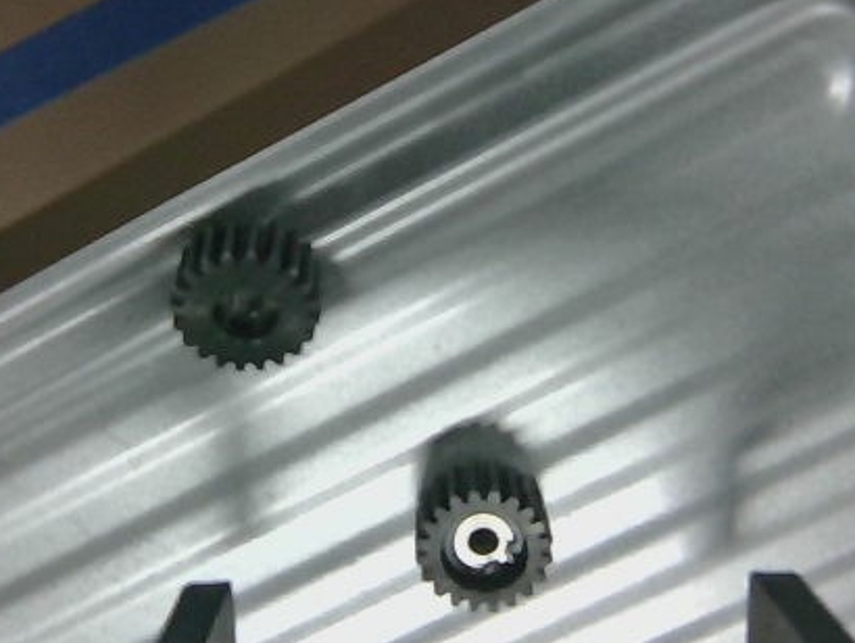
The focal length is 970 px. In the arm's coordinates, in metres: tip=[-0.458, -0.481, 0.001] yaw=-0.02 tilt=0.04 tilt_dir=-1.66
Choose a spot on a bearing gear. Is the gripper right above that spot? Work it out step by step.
Bearing gear: at (247, 301)
Going straight down, the gripper lands at: (486, 610)
Offset right in the image: about -0.036 m
Offset up in the image: about 0.053 m
Image right, in the arm's axes = (cos(yaw), sin(yaw)) = (cos(-0.02), sin(-0.02)) = (1.000, -0.020)
Image up, in the arm's axes = (-sin(yaw), cos(yaw)) = (0.020, 1.000)
Move = offset right * image right + offset up * image up = -0.036 * (1.000, -0.020) + 0.053 * (0.020, 1.000) = (-0.035, 0.054) m
Goal = tip + move = (-0.458, -0.481) + (-0.035, 0.054) = (-0.493, -0.427) m
Length of the move = sqrt((-0.035)^2 + 0.054^2) = 0.064 m
Lined up (within 0.02 m)? 0.064 >= 0.02, so no
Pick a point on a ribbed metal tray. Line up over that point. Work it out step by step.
Ribbed metal tray: at (718, 224)
Going straight down, the gripper lands at: (486, 610)
Offset right in the image: about 0.039 m
Offset up in the image: about 0.063 m
Image right, in the arm's axes = (cos(yaw), sin(yaw)) = (cos(-0.02), sin(-0.02)) = (1.000, -0.020)
Image up, in the arm's axes = (-sin(yaw), cos(yaw)) = (0.020, 1.000)
Move = offset right * image right + offset up * image up = 0.039 * (1.000, -0.020) + 0.063 * (0.020, 1.000) = (0.040, 0.062) m
Goal = tip + move = (-0.458, -0.481) + (0.040, 0.062) = (-0.418, -0.419) m
Length of the move = sqrt(0.040^2 + 0.062^2) = 0.074 m
Lined up to begin with (within 0.02 m)? 0.074 >= 0.02, so no
